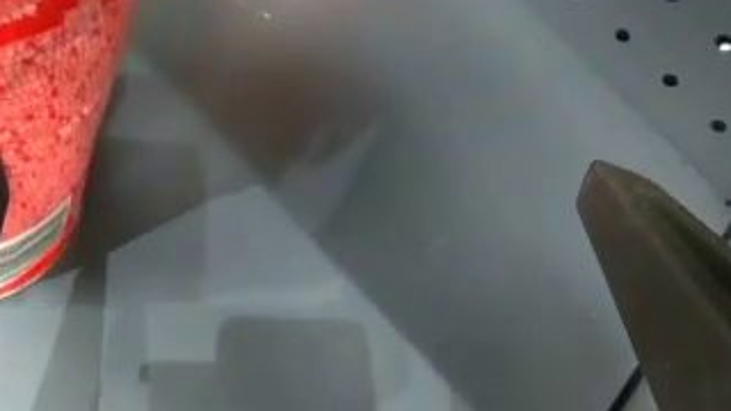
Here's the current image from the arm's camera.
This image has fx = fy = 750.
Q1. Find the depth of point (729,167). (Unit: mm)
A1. It's roughly 355 millimeters from the lens.

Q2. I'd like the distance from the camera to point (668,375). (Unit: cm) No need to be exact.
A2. Maybe 11 centimeters.

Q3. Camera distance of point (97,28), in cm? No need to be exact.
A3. I'd say 12 centimeters.

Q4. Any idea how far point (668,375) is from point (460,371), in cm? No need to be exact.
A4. approx 16 centimeters

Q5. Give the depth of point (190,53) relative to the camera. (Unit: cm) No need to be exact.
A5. Estimated at 27 centimeters.

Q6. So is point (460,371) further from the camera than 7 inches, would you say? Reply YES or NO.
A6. YES.

